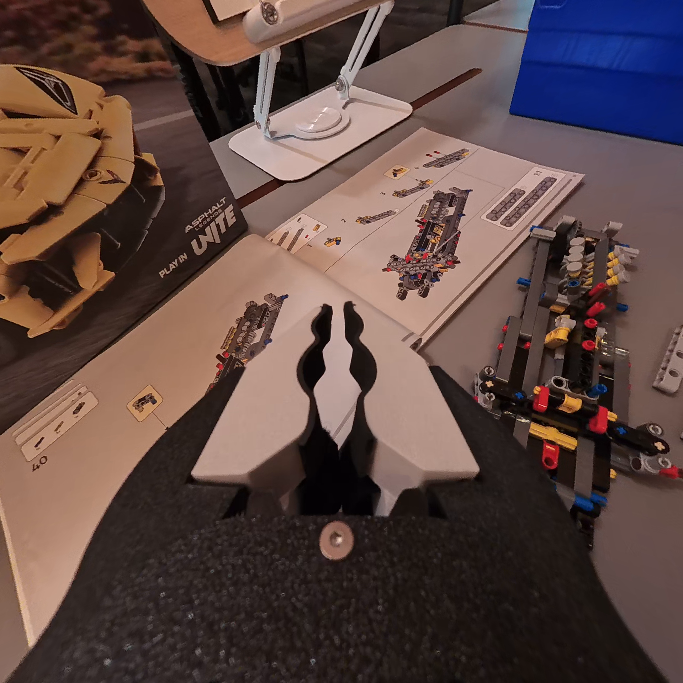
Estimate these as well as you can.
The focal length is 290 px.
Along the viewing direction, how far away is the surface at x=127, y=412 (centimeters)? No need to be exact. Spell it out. Twenty-one centimetres
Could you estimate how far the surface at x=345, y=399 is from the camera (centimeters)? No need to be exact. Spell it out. Nineteen centimetres
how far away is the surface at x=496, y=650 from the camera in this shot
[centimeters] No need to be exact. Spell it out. Four centimetres
